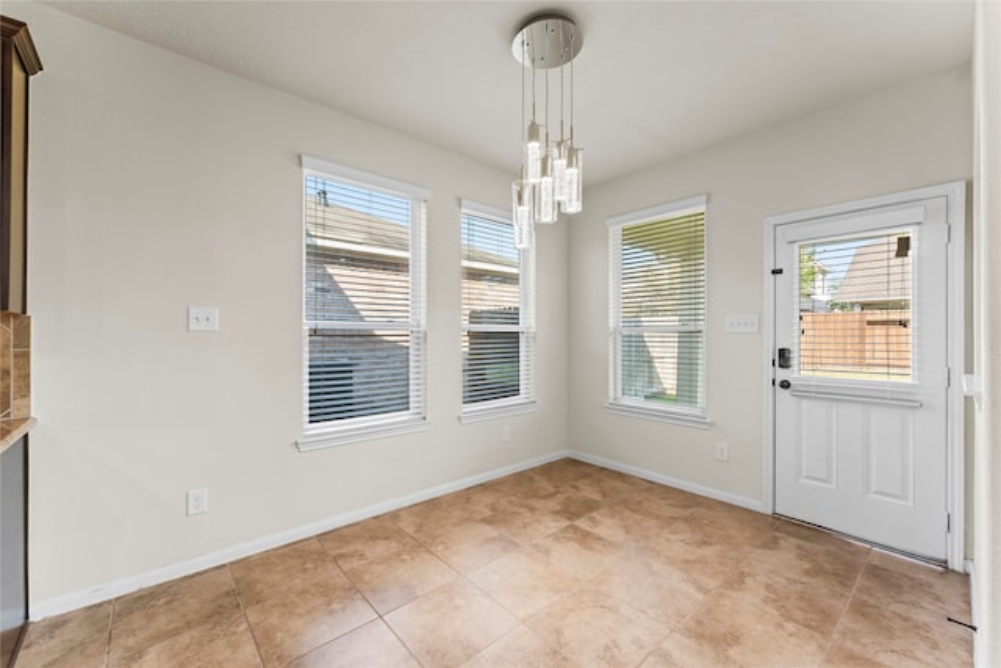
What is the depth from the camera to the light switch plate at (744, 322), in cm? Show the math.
Edge pixels: (725, 323), (758, 323)
Actual size parallel to the image plane ≈ 24.2 cm
Size in pixels = 758 - 725 = 33 px
Focal length ≈ 430 px
Distance from the camera = focal length × actual size / size in pixels = 430 × 24.2 / 33 = 315.3 cm
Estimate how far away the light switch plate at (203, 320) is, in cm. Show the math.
Edge pixels: (187, 319), (219, 319)
Actual size parallel to the image plane ≈ 16.9 cm
Size in pixels = 219 - 187 = 32 px
Distance from the camera = focal length × actual size / size in pixels = 430 × 16.9 / 32 = 227.1 cm
